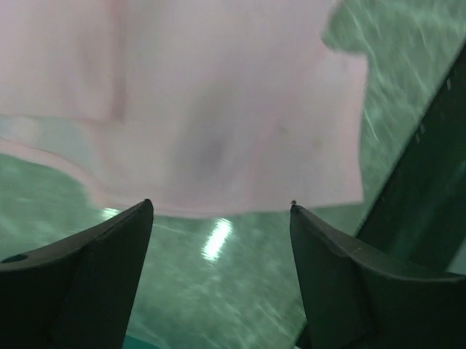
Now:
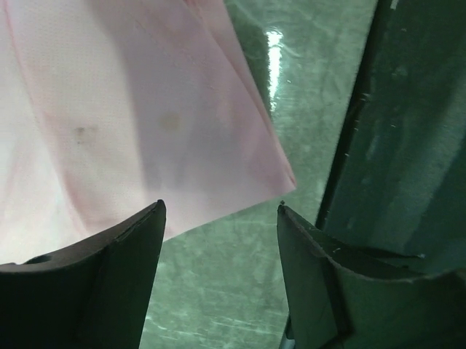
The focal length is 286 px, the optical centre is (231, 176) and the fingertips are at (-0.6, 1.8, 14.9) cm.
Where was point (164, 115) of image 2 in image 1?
[315, 140]
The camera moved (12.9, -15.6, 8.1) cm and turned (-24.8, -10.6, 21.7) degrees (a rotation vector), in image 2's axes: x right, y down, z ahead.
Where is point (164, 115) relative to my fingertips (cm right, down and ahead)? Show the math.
In image 1: (315, 140)
Lens distortion: small
Corrected for the turn = (315, 140) rotated by (24.8, 10.6, -21.7) degrees = (347, -61)
Parallax in x = 347 - 164 = 183 px
Pixels from centre = 347 - 231 = 116 px
Depth = (focal length * move right - pixels from centre * move ahead) / parallax = (286 * 12.9 - 116 * 8.1) / 183 = (3689.4 - 939.6) / 183 = 2749.8 / 183 = 15.0 cm
Right of the camera = (x - centre x) * depth / focal length = (164 - 231) * 15.0 / 286 = -3.5 cm
Down from the camera = (y - centre y) * depth / focal length = (115 - 176) * 15.0 / 286 = -3.2 cm
From the fingertips = (right, down, depth) - fingertips = (-3.5, -3.2, 15.0) - (-0.6, 1.8, 14.9) = (-2.9, -5.0, 0.1) cm
Is that point where the fingertips would close? no
